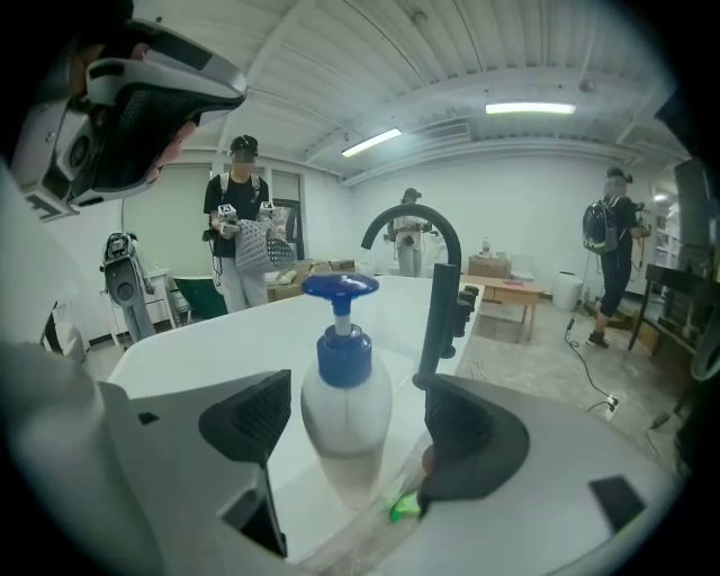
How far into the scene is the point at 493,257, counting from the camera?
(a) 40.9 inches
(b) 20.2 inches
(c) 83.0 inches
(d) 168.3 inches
(c) 83.0 inches

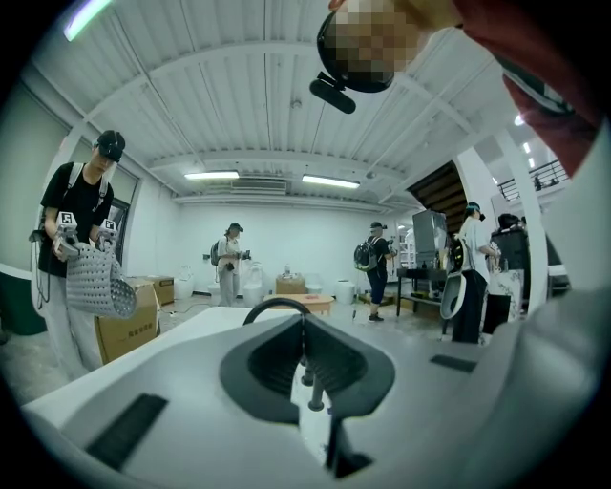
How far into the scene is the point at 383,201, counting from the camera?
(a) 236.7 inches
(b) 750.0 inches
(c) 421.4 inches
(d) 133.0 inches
(d) 133.0 inches

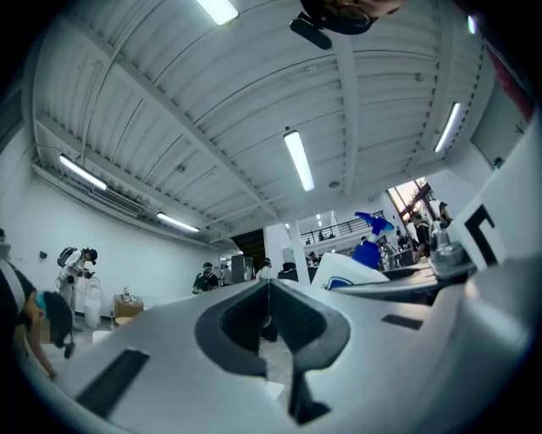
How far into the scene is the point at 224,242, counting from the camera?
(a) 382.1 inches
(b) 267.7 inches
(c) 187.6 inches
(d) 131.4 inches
(c) 187.6 inches

